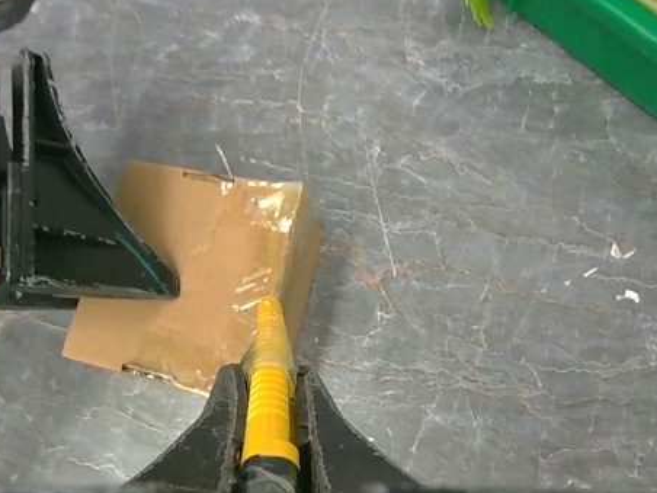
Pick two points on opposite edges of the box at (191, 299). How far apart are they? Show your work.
True size ≈ 10.7 cm
Opposite edges: (171, 382), (223, 177)
Apparent size = √((223 − 171)² + (382 − 177)²) = 211 px
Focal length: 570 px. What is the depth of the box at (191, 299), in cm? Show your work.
Depth = focal length × true size ÷ apparent size = 570 × 10.7 ÷ 211 = 28.9 cm
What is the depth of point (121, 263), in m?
0.263
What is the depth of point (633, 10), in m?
0.261
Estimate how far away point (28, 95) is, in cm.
22.9
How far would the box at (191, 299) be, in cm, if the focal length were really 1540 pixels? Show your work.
Depth = focal length × true size ÷ apparent size = 1540 × 10.7 ÷ 211 = 78.1 cm
